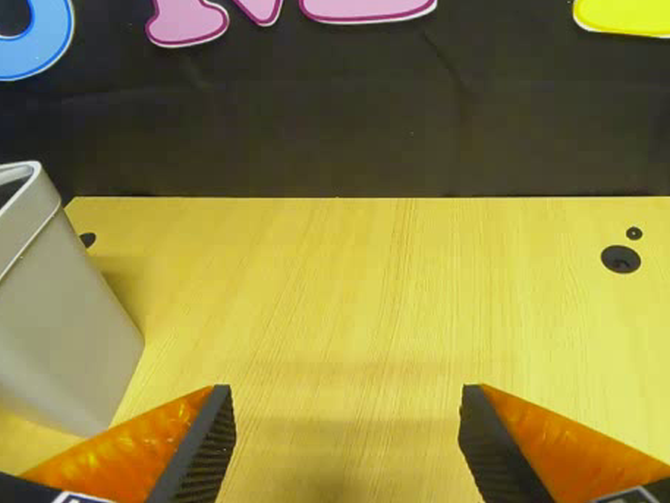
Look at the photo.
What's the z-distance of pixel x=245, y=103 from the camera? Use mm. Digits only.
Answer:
609
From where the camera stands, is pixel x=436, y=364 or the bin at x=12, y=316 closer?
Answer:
bin at x=12, y=316
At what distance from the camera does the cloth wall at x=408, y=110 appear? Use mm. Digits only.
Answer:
577
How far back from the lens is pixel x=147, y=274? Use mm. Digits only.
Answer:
687
